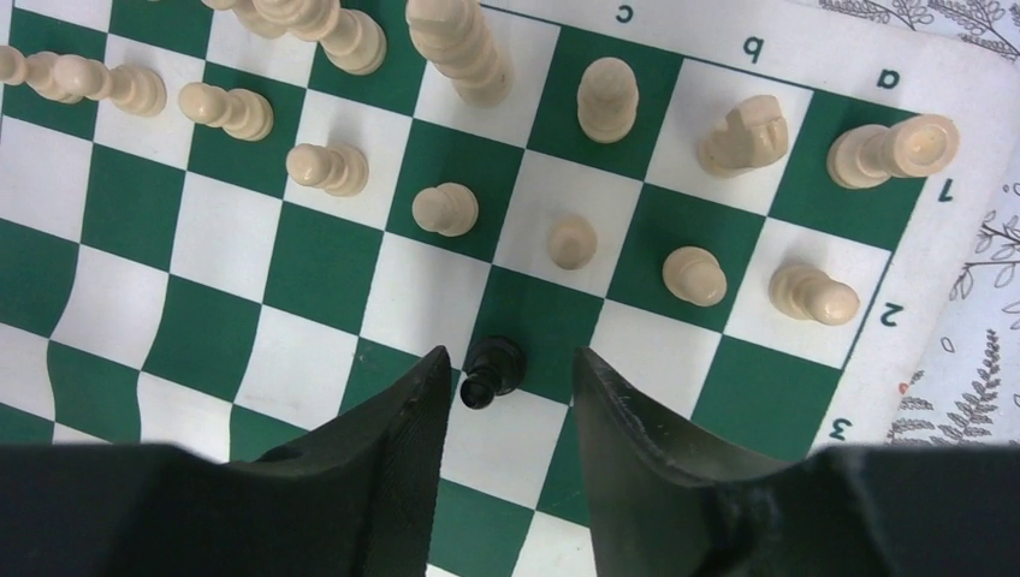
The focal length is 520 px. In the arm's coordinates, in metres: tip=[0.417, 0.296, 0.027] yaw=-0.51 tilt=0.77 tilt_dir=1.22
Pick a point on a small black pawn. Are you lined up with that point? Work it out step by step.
Small black pawn: at (497, 361)
Where the gripper would land if lowered straight down: (519, 347)
Error right in the picture ≈ -0.006 m
Error up in the picture ≈ -0.003 m
Picture right, in the arm's axes = (cos(yaw), sin(yaw)) = (cos(-0.51), sin(-0.51)) = (0.873, -0.488)
Picture up, in the arm's axes = (-sin(yaw), cos(yaw)) = (0.488, 0.873)
Move = error right × picture right + error up × picture up = -0.006 × (0.873, -0.488) + (-0.003) × (0.488, 0.873) = (-0.007, 0.000) m
Target = tip + move = (0.417, 0.296) + (-0.007, 0.000) = (0.410, 0.296) m
Distance to move = √((-0.007)² + 0.000²) = 0.007 m
Lined up (within 0.02 m)? 0.007 < 0.02, so yes
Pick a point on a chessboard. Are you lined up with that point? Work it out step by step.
Chessboard: at (224, 299)
Where the gripper would land if lowered straight down: (519, 347)
Error right in the picture ≈ -0.106 m
Error up in the picture ≈ 0.013 m
Picture right, in the arm's axes = (cos(yaw), sin(yaw)) = (cos(-0.51), sin(-0.51)) = (0.873, -0.488)
Picture up, in the arm's axes = (-sin(yaw), cos(yaw)) = (0.488, 0.873)
Move = error right × picture right + error up × picture up = -0.106 × (0.873, -0.488) + 0.013 × (0.488, 0.873) = (-0.086, 0.063) m
Target = tip + move = (0.417, 0.296) + (-0.086, 0.063) = (0.331, 0.359) m
Distance to move = √((-0.086)² + 0.063²) = 0.107 m
Lined up (within 0.02 m)? 0.107 ≥ 0.02, so no
